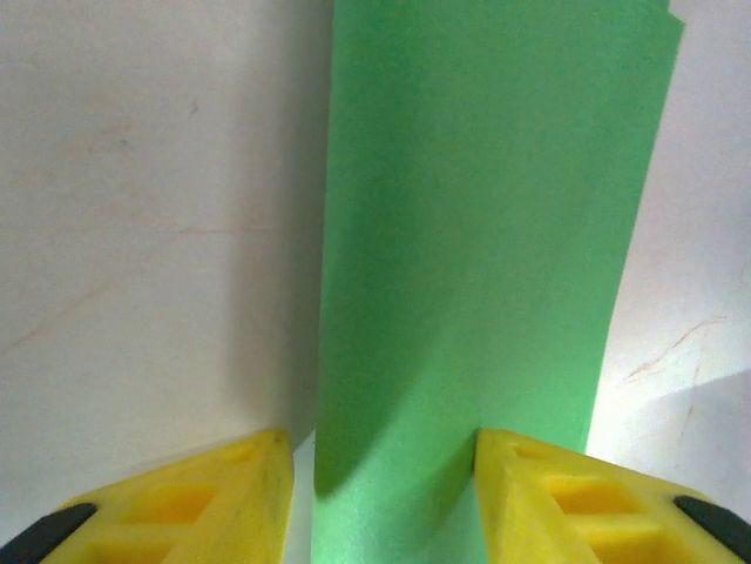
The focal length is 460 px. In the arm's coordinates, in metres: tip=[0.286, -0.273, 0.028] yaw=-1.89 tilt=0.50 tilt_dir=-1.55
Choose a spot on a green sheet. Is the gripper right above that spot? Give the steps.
Green sheet: at (494, 122)
Going straight down, the gripper lands at: (383, 453)
Error right in the picture ≈ 0.025 m
Error up in the picture ≈ 0.063 m
Picture right, in the arm's axes = (cos(yaw), sin(yaw)) = (cos(-1.89), sin(-1.89)) = (-0.314, -0.949)
Picture up, in the arm's axes = (-sin(yaw), cos(yaw)) = (0.949, -0.314)
Move = error right × picture right + error up × picture up = 0.025 × (-0.314, -0.949) + 0.063 × (0.949, -0.314) = (0.052, -0.044) m
New position = tip + move = (0.286, -0.273) + (0.052, -0.044) = (0.338, -0.317) m
Length of the move = √(0.052² + (-0.044)²) = 0.068 m
Lined up (within 0.02 m)? 0.068 ≥ 0.02, so no
